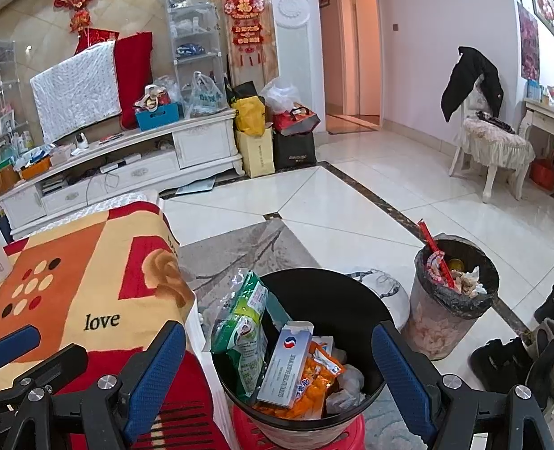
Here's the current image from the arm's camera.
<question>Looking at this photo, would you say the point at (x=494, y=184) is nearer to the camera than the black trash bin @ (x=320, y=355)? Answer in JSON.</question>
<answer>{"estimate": false}</answer>
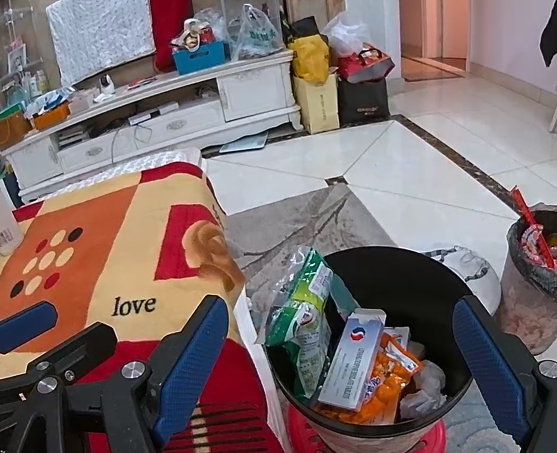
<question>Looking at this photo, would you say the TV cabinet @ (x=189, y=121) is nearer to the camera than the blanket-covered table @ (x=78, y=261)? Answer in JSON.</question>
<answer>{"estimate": false}</answer>
